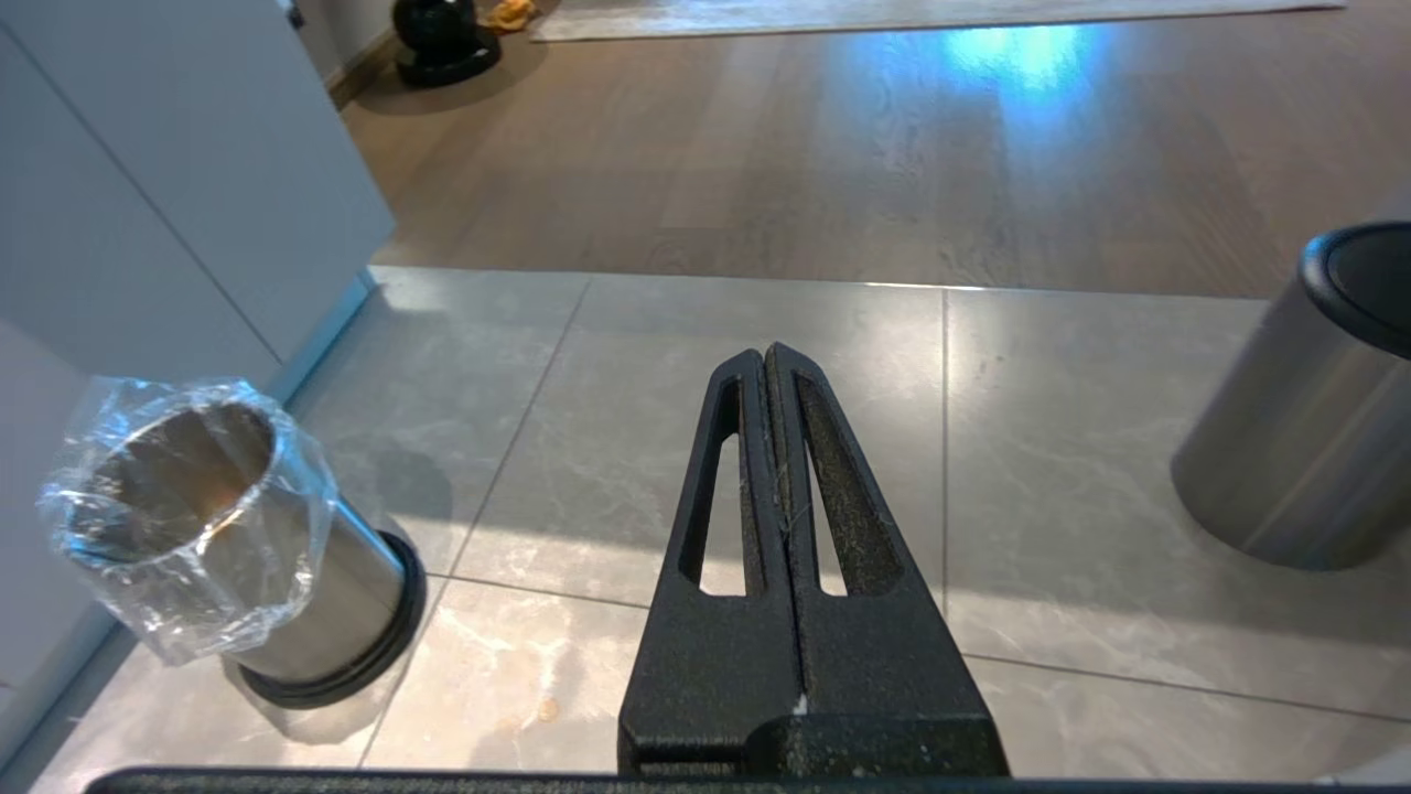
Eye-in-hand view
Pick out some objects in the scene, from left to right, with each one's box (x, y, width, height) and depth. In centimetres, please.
- white cabinet: [0, 0, 392, 361]; 88.3 cm
- white cabinet: [0, 321, 111, 443]; 75.3 cm
- clear plastic bag: [37, 378, 301, 287]; 72.0 cm
- metal trash can: [57, 391, 370, 317]; 59.8 cm
- black round base object: [240, 532, 188, 177]; 78.7 cm
- metal trash can: [1172, 222, 239, 348]; 68.7 cm

